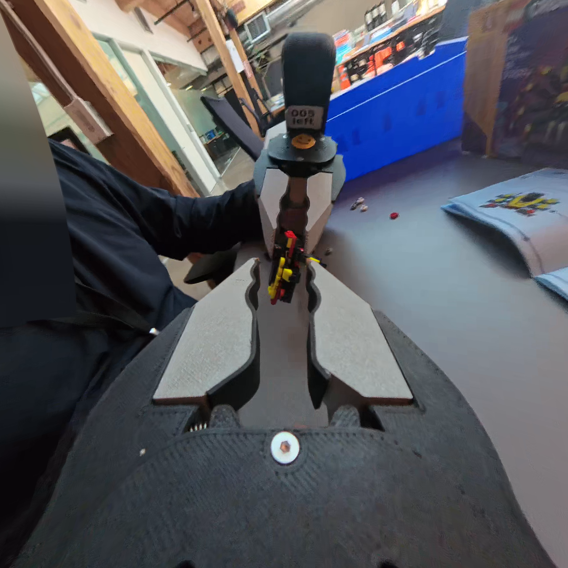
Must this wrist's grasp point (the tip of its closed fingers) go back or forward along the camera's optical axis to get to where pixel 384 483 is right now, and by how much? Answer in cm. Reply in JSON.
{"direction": "back", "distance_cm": 10.8}

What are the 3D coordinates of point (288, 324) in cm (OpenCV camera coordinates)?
(0.5, 4.0, 23.4)

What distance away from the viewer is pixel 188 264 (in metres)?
2.328

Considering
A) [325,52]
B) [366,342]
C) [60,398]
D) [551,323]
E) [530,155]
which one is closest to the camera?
[366,342]

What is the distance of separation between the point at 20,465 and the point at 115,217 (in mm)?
294

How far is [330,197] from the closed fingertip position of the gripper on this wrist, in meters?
0.110

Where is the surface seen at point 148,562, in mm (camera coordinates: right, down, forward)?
(-21, 43, 36)

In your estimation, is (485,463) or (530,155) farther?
(530,155)

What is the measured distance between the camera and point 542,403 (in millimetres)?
121

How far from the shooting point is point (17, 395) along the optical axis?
204 mm

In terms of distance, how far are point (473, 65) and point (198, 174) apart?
5015 millimetres

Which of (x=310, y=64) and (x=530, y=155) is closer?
(x=310, y=64)

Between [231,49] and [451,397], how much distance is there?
6013mm

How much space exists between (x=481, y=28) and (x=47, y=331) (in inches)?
20.82

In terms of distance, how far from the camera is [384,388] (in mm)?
66

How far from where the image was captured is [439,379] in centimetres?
6.8

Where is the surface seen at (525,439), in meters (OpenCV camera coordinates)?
(0.116, 0.075, 0.115)

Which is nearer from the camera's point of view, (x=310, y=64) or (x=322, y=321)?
(x=322, y=321)

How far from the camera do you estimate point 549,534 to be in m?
0.094

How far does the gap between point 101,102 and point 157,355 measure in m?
1.130

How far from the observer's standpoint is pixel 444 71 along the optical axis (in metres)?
0.310

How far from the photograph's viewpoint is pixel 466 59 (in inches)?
10.59

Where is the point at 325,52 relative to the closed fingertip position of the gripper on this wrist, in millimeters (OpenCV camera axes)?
(34, -170, 36)

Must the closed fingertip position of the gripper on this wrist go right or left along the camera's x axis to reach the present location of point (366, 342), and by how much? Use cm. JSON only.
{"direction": "right", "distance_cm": 2.8}

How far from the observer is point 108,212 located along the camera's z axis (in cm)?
34.3

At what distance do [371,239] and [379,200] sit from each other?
91 mm

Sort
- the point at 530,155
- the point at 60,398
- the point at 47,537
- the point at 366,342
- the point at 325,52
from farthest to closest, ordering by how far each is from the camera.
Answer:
the point at 530,155, the point at 60,398, the point at 325,52, the point at 366,342, the point at 47,537
